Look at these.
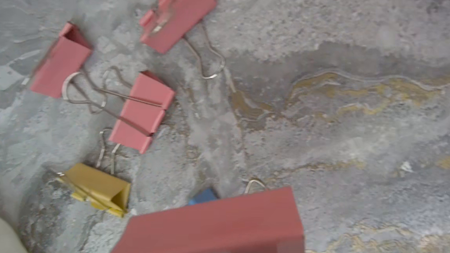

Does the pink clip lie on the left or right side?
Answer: Left.
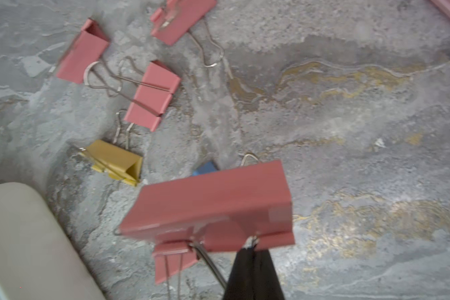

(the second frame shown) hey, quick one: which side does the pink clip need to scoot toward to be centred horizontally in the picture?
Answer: Right.
